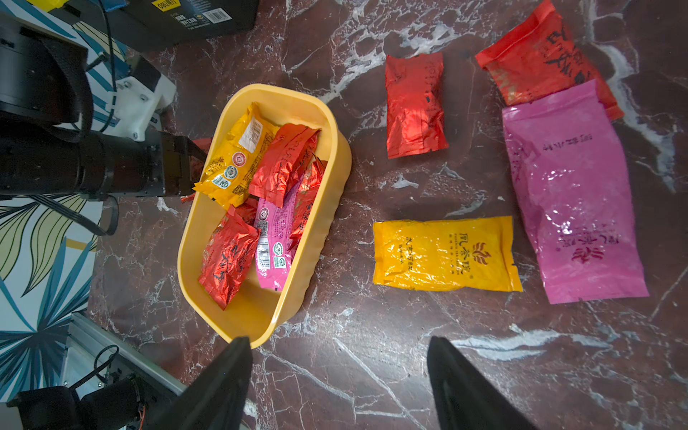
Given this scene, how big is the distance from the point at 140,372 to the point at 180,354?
0.319 ft

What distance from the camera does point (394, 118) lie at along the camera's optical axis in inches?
8.98

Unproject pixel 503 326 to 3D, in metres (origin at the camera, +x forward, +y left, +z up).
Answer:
(0.203, -0.140, -0.091)

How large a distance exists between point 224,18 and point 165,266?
37.8cm

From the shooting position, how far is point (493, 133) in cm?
21.8

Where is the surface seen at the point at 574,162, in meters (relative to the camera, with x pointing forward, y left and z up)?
(0.161, -0.158, 0.030)

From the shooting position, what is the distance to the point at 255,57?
36.0cm

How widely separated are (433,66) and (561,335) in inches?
9.15

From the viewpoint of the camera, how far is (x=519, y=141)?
0.597 ft

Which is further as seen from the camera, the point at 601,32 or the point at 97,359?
the point at 97,359

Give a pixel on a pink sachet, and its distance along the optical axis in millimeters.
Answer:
[573,192], 161 millimeters

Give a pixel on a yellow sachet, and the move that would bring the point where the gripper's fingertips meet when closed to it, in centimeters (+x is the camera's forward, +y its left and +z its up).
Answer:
(445, 255), offset (10.0, -8.7, 1.7)

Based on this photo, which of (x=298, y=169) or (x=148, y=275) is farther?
(x=148, y=275)

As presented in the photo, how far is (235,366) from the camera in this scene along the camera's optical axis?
82 millimetres

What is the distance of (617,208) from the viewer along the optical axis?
154 mm

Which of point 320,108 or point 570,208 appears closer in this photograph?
point 570,208

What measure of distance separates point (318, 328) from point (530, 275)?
0.693 ft

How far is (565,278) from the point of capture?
17.4 cm

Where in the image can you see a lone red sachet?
(415,106)

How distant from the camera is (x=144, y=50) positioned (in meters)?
0.49
